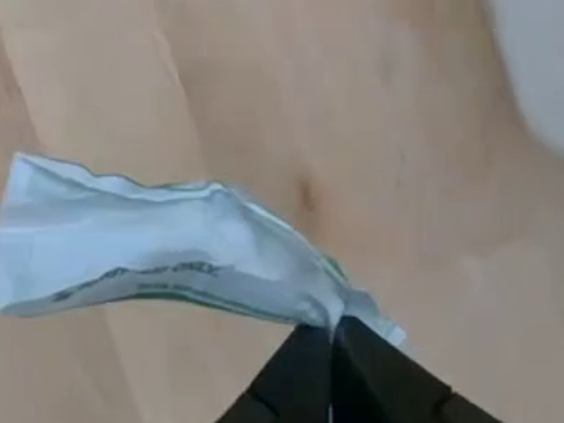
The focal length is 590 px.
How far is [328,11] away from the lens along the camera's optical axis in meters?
0.172

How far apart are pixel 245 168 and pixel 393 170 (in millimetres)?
44

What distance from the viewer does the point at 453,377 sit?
0.180 meters

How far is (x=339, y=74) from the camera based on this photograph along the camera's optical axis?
0.568 feet

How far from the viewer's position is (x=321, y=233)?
6.95 inches

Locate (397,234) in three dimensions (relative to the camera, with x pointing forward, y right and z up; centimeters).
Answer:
(17.7, 3.5, -0.7)

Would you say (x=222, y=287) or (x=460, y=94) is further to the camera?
(x=460, y=94)

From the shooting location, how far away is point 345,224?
0.176 meters

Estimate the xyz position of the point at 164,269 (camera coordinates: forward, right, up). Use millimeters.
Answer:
(108, -22, -11)

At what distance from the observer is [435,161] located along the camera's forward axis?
0.175 m

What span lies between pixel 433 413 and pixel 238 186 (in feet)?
0.384

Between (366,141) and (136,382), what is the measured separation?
10.3 centimetres

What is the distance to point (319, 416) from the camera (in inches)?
2.60

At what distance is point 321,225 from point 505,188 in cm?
5.6

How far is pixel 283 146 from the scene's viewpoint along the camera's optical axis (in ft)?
0.573

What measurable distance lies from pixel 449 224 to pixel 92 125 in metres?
0.111

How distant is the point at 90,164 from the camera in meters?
0.175

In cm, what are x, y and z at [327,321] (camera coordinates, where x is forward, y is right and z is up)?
(10.2, 0.8, -2.0)

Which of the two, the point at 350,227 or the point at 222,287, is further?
the point at 350,227

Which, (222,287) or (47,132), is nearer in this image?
(222,287)

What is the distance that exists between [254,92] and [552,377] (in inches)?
5.02
